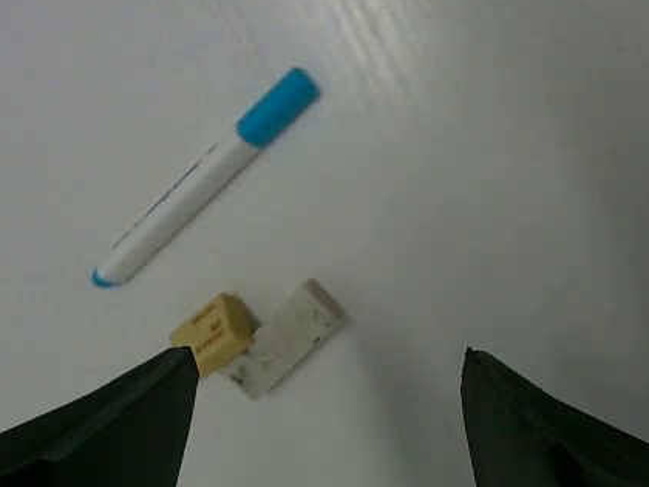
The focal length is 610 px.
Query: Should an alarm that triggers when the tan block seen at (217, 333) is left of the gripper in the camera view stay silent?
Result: no
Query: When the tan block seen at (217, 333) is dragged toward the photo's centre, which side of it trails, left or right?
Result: left
